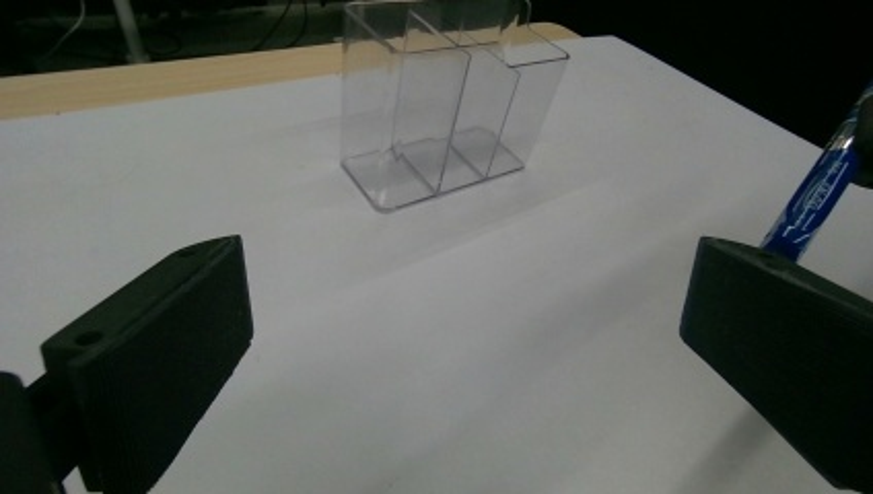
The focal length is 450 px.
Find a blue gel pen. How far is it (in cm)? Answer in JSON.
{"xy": [810, 204], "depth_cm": 14.5}
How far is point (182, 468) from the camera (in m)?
0.165
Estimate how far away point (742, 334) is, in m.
0.080
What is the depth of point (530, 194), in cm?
31.5
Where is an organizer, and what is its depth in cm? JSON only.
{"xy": [454, 73], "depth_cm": 22.9}
